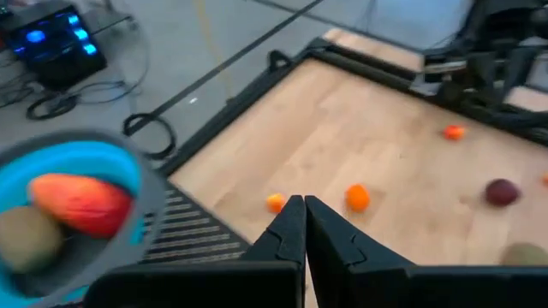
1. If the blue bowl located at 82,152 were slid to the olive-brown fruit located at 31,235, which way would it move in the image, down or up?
down
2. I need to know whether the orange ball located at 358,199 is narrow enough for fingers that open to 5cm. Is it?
yes
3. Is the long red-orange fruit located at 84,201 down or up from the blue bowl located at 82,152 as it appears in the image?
down
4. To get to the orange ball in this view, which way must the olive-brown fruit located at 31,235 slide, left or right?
right
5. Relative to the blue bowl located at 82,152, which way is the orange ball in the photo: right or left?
right
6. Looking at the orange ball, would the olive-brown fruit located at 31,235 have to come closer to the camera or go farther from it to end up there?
farther
